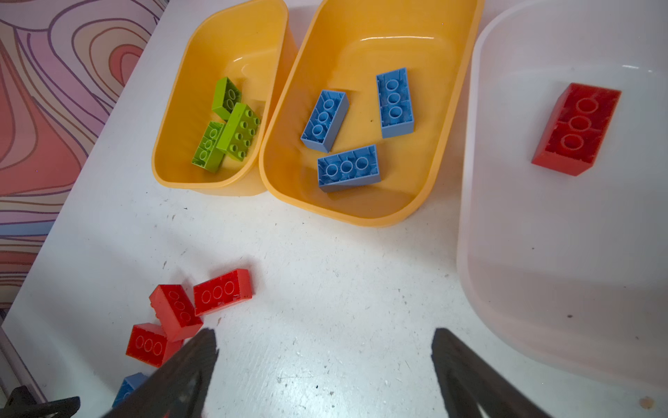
* **Hand cam up/down from the gripper's centerline for the studded blue brick at x=332, y=105:** up
* **gripper approach distance the yellow tub at x=365, y=39 (cm):** 29
* **TCP lateral offset to the yellow tub at x=365, y=39 (cm; positive means right):** 6
